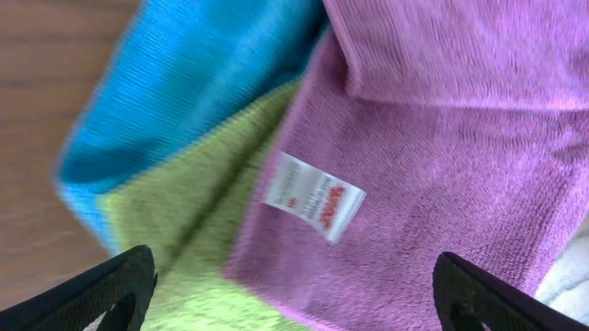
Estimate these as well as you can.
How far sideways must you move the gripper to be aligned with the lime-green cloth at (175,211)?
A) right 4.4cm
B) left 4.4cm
B

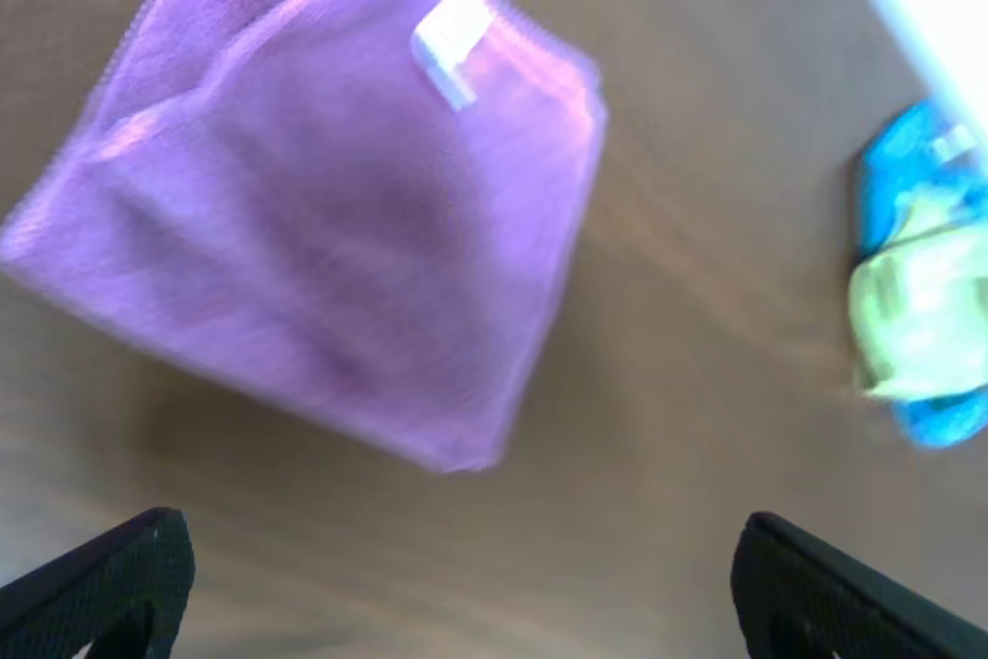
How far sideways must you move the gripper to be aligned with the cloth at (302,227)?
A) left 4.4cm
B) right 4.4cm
A

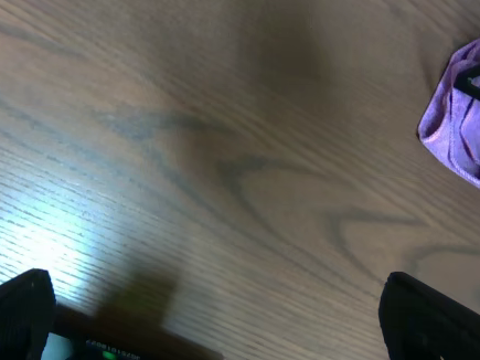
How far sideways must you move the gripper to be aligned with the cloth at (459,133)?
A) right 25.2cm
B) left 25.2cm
A

